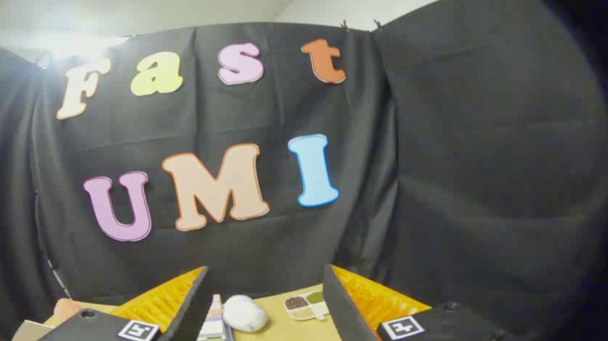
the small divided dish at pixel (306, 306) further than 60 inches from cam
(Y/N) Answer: N
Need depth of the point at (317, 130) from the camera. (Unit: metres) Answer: About 1.026 metres
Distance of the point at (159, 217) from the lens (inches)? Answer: About 31.0 inches
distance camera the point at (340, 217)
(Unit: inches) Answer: About 39.0 inches
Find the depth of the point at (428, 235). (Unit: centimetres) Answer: About 91.3 centimetres
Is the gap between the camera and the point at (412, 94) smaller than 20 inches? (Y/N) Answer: N
